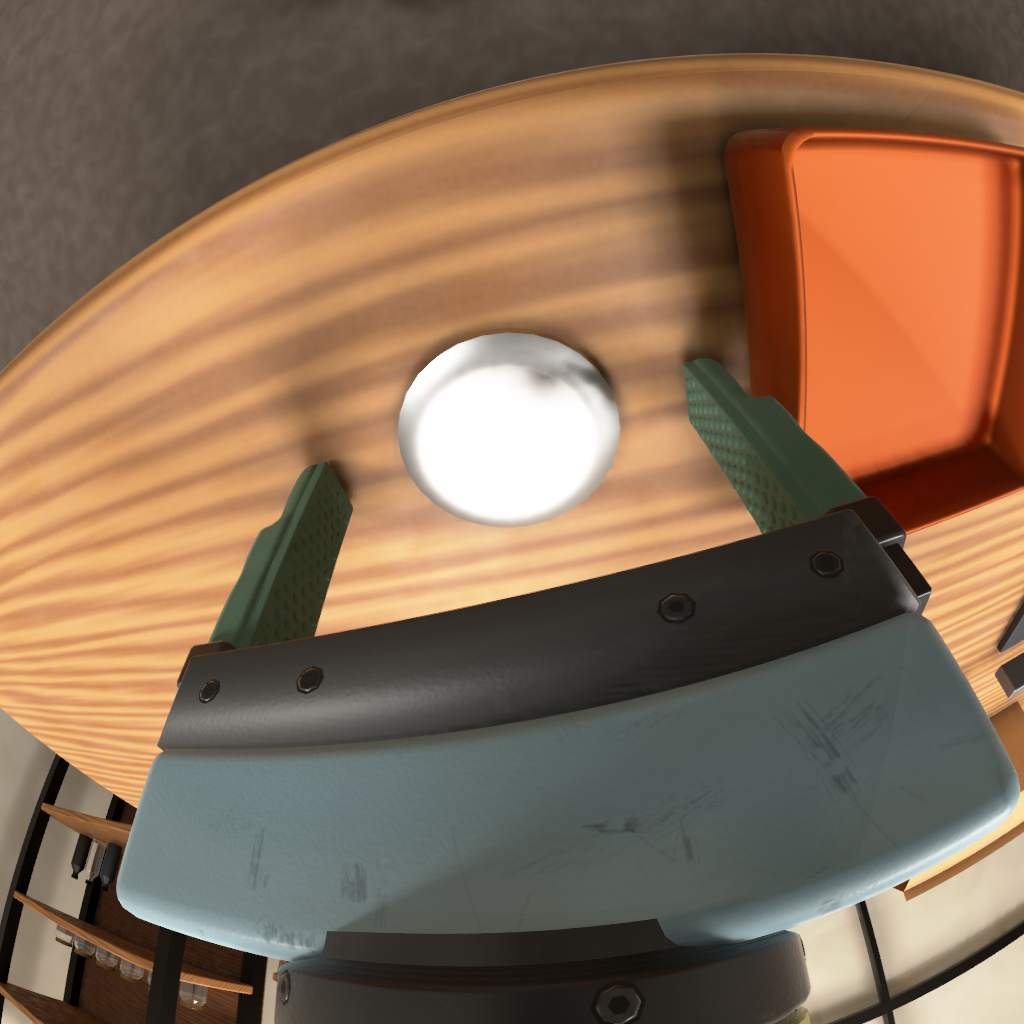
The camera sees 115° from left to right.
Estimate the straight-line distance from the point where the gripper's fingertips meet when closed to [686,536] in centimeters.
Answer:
8.0

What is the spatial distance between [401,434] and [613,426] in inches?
2.45

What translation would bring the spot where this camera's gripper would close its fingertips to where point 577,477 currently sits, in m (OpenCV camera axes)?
(0.022, 0.012, 0.005)

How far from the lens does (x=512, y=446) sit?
0.487 feet

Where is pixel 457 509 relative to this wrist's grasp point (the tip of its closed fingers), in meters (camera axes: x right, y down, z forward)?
(-0.016, 0.021, 0.011)

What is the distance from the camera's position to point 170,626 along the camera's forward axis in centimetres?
20.6

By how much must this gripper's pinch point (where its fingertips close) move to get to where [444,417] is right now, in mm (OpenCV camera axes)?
(-17, -4, -9)

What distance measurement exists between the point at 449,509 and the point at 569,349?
2.50 inches

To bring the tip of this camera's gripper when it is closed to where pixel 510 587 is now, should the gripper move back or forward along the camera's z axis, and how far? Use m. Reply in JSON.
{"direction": "forward", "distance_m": 0.043}

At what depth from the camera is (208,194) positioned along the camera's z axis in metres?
0.664

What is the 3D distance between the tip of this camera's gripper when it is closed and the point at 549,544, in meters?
0.048

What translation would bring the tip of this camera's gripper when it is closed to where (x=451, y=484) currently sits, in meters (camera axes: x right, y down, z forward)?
(-0.017, 0.014, 0.004)

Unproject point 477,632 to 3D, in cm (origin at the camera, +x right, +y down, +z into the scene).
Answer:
(-0.4, 1.6, 6.5)

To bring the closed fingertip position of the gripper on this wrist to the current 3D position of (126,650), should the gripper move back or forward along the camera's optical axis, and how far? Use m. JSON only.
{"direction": "forward", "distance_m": 0.068}

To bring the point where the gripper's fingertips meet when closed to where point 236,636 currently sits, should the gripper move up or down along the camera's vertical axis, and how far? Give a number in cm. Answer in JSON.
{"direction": "down", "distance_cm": 4.9}

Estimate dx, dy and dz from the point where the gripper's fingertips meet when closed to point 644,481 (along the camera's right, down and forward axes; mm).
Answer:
(46, 12, 15)

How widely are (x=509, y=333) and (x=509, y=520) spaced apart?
0.061 meters

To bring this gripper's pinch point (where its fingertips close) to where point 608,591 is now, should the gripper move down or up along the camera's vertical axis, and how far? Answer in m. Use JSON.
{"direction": "down", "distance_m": 0.032}

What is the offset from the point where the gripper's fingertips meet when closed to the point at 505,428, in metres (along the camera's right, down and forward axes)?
(0.000, -0.002, -0.006)

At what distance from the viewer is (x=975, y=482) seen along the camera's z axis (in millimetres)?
143
